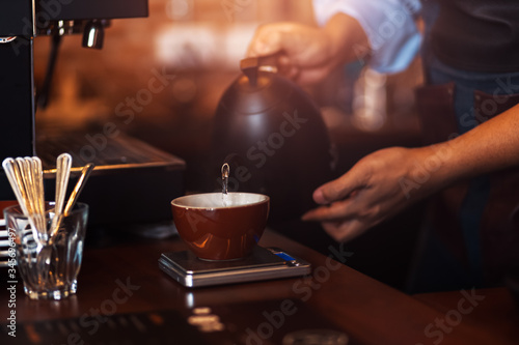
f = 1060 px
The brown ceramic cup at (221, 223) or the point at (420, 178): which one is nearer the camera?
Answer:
The brown ceramic cup at (221, 223)
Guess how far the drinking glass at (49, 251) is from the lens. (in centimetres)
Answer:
100.4 centimetres
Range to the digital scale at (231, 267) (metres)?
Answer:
1.035 metres
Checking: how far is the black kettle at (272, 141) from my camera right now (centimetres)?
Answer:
121.6 centimetres
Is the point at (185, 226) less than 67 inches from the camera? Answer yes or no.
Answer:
Yes
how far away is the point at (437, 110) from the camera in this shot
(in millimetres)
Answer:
1514 millimetres
